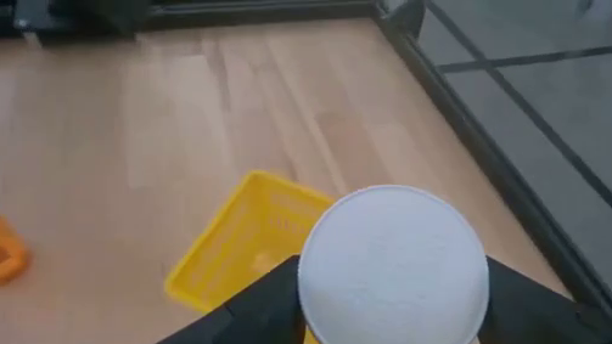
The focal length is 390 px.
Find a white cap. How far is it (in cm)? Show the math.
Location: (394, 266)
Endpoints: (298, 282), (488, 282)
Span in pixels = 488 - 298 = 190 px
Real span ≈ 4.4 cm
Depth = focal length · real span / span in pixels = 390 · 4.4 / 190 = 9.0 cm
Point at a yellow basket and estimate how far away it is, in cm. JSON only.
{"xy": [254, 236], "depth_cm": 31.6}
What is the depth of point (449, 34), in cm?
251.0
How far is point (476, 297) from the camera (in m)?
0.089
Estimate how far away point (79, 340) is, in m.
0.261
